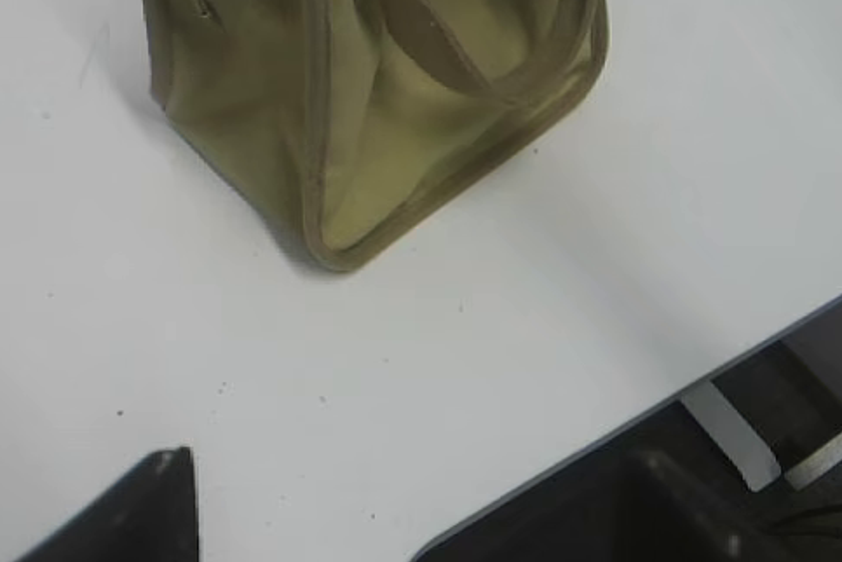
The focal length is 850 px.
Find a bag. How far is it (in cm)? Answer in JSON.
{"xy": [359, 51], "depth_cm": 34.1}
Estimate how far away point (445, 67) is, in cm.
36.5
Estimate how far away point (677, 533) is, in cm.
9.6
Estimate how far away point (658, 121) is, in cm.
48.3
